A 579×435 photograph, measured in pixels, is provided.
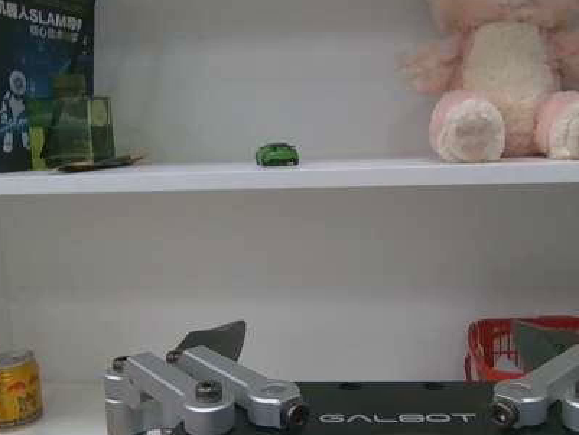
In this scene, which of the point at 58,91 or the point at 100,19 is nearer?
the point at 58,91

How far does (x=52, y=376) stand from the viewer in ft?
3.08

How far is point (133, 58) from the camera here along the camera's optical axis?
821mm

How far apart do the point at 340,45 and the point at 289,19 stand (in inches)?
3.03

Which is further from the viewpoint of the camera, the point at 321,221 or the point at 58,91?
the point at 321,221

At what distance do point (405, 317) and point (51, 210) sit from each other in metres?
0.55

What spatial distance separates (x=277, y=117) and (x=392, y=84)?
16.3 cm

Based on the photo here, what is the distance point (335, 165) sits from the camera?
58.7 centimetres

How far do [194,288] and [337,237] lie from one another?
0.23 metres

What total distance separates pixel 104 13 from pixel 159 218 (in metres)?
0.30

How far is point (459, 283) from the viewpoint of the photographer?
76.5 cm

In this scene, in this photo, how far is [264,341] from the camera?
33.29 inches

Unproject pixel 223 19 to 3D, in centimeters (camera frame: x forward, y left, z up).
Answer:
(78.1, 8.9, 27.0)

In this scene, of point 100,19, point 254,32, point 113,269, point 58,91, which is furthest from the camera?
point 113,269

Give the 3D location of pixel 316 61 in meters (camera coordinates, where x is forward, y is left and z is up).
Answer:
(0.760, -0.038, 0.210)

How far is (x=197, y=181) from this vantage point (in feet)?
1.90

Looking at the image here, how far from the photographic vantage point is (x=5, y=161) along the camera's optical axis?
702 mm

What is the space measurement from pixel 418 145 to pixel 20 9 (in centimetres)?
52.0

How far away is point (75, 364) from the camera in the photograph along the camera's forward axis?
92.6cm

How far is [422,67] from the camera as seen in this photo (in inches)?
23.83

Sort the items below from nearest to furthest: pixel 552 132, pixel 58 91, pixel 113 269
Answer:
pixel 552 132, pixel 58 91, pixel 113 269

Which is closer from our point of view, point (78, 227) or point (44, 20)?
point (44, 20)

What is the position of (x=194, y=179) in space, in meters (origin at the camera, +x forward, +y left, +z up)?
(0.579, 0.093, 0.038)
